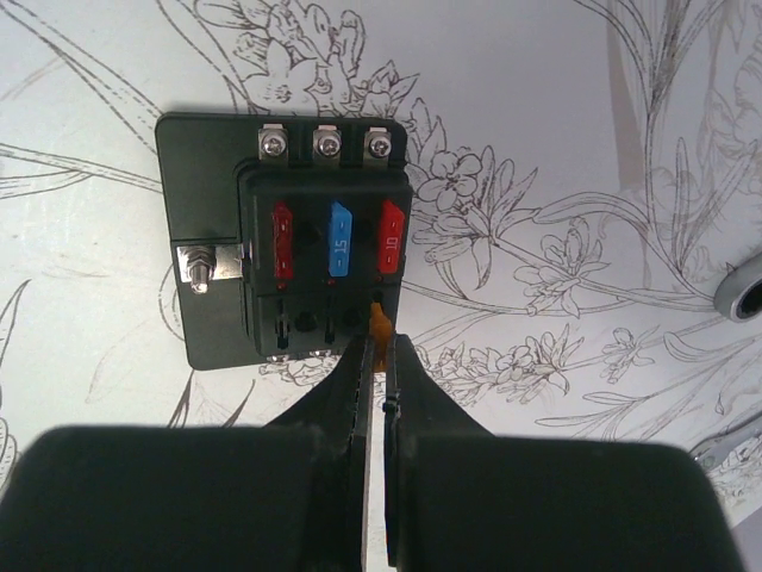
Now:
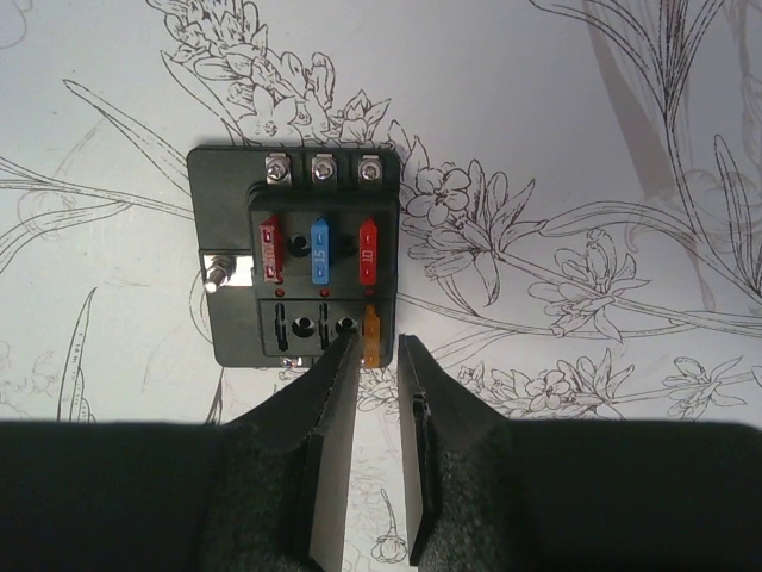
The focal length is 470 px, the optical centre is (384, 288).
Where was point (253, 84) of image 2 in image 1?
[268, 37]
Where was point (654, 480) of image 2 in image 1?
on the gripper
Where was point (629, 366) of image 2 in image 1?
[580, 338]
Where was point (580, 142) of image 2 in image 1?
[580, 135]
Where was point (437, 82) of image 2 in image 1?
[467, 62]
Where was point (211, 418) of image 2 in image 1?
[173, 423]
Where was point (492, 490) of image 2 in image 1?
on the gripper
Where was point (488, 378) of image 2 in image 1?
[466, 357]
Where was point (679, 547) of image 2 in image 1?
on the gripper
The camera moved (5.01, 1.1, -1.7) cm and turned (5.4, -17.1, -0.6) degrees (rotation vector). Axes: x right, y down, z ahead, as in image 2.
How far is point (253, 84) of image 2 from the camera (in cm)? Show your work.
In image 1: (268, 37)
Lens distortion: small
With the camera's turn undone = (268, 37) rotated by (-5.4, 17.1, 0.6) degrees = (415, 97)
Parallax in x = 415 - 253 = 162 px
Pixels from centre = 415 - 384 = 31 px
Depth = (focal length · move right - pixels from centre · move ahead) / parallax = (470 · 5.01 - 31 · (-1.7)) / 162 = (2354.7 - (-52.7)) / 162 = 2407.4 / 162 = 14.9 cm
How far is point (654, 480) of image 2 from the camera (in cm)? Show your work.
In image 1: it moves with the camera, so can't triangulate
Depth by eye ≈ 3.2 cm
